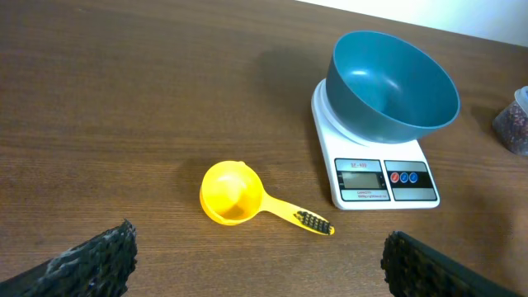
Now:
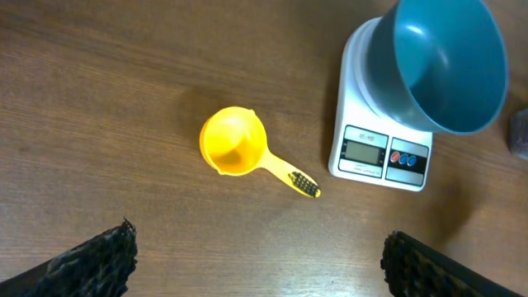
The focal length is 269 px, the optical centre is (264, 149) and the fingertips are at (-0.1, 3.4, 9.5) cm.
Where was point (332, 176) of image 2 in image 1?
[341, 211]
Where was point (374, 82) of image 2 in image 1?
[342, 113]
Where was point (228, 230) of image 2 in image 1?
[248, 288]
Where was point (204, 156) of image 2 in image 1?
[206, 210]
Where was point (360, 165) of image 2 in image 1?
[363, 192]
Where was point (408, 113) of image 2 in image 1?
[384, 127]
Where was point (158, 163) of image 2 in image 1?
[166, 232]
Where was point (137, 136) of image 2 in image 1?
[143, 210]
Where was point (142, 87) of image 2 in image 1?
[143, 168]
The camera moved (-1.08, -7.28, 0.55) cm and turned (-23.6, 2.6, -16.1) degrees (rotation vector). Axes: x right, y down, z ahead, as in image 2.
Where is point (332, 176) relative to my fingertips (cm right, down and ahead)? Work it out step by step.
Match in image 1: (341, 211)
Lens distortion: small
With the camera's turn undone = (341, 211) rotated by (23.6, -2.6, 16.1) degrees = (322, 117)
Parallax in y = 117 - 176 = -59 px
Pixels from centre = 117 - 149 = -32 px
Depth = (focal length × move down - pixels from centre × move ahead) / parallax = (269 × (-7.28) - (-32) × 0.55) / (-59) = (-1958.32 - (-17.6)) / (-59) = -1940.72 / (-59) = 32.9 cm
Right of the camera = (x - centre x) × depth / focal length = (332 - 264) × 32.9 / 269 = 8.3 cm
Down from the camera = (y - centre y) × depth / focal length = (176 - 149) × 32.9 / 269 = 3.3 cm
Offset = (right, down, depth) - fingertips = (8.3, 3.3, 32.9) - (-0.1, 3.4, 9.5) = (8.4, -0.1, 23.4) cm
Between the fingers? no
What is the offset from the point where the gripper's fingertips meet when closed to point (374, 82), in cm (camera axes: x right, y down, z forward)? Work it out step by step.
Match in image 1: (342, 113)
Lens distortion: small
With the camera's turn undone = (342, 113) rotated by (23.6, -2.6, 16.1) degrees = (363, 15)
Parallax in y = 15 - 82 = -67 px
Pixels from centre = 15 - 149 = -134 px
Depth = (focal length × move down - pixels from centre × move ahead) / parallax = (269 × (-7.28) - (-134) × 0.55) / (-67) = (-1958.32 - (-73.7)) / (-67) = -1884.62 / (-67) = 28.1 cm
Right of the camera ≈ 11.7 cm
Down from the camera ≈ -7.1 cm
Offset = (right, down, depth) - fingertips = (11.7, -7.1, 28.1) - (-0.1, 3.4, 9.5) = (11.8, -10.5, 18.6) cm
Between the fingers? no
